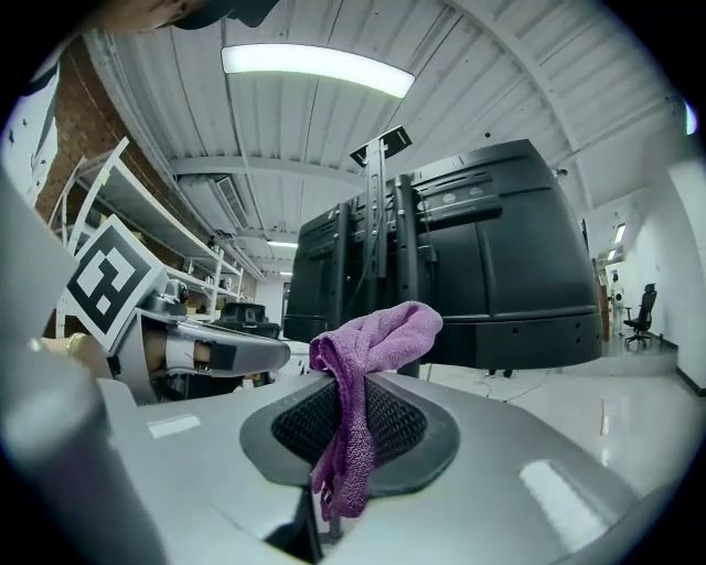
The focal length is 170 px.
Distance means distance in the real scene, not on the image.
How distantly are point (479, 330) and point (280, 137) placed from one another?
2.23 m

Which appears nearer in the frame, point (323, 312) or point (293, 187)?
point (323, 312)

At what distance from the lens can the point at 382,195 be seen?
0.48m

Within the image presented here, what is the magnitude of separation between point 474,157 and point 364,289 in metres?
0.59

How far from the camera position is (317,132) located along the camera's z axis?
4.489ft

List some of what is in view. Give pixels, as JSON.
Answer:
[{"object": "purple cloth", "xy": [374, 334]}]

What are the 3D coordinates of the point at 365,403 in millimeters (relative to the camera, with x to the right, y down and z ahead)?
(7, 74, 90)

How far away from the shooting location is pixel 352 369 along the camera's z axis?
0.09 m

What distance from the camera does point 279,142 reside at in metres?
1.44

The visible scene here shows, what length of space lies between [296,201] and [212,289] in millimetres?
1849

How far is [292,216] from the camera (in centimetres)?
293.7

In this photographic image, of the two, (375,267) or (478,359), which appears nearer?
(478,359)

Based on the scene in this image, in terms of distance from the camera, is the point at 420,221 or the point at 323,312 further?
the point at 323,312

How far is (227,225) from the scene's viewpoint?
2.44m

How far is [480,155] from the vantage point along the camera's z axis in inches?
15.88

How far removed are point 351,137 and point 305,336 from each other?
1.93 m

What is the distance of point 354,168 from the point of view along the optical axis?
1.88 metres

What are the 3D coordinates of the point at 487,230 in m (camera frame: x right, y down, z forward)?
(0.347, -0.139, 0.358)
